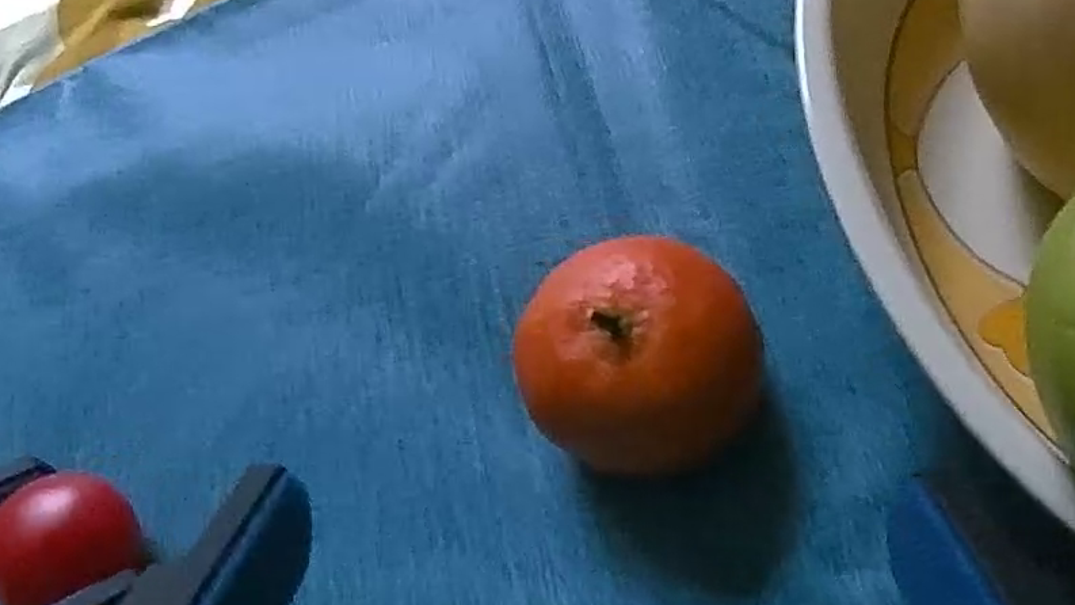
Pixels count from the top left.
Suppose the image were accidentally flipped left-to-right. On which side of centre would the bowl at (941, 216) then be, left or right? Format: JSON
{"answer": "left"}
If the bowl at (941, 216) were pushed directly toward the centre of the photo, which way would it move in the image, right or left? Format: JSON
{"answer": "left"}
